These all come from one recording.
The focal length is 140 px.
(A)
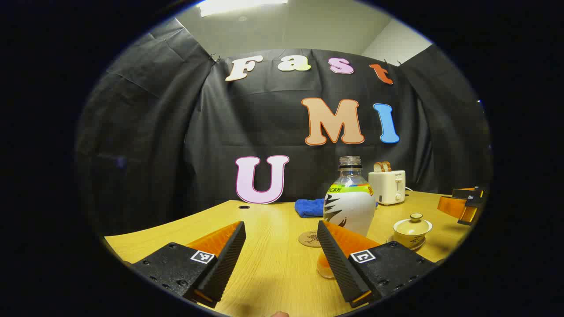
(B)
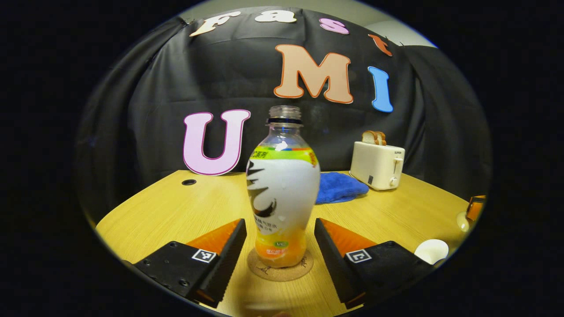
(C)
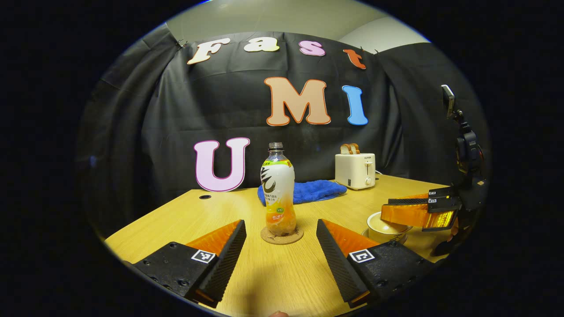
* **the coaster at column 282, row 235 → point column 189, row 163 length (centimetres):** 56.9
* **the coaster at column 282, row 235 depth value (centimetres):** 22.1
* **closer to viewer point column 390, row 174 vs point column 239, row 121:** point column 239, row 121
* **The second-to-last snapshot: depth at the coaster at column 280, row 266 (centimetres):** 11.0
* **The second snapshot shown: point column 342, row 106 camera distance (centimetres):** 47.0
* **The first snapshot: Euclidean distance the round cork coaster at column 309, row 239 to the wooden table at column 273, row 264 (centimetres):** 11.7
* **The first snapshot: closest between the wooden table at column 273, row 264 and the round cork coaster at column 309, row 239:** wooden table
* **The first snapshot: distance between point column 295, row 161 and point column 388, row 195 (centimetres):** 44.3
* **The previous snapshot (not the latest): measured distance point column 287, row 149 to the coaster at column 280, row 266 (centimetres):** 13.8
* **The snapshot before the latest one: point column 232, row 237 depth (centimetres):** 9.9
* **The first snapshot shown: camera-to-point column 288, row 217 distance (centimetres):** 43.1
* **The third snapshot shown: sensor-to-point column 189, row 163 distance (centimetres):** 56.4
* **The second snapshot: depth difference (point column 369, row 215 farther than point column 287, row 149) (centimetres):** 13.2
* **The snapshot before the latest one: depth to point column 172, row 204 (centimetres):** 23.5
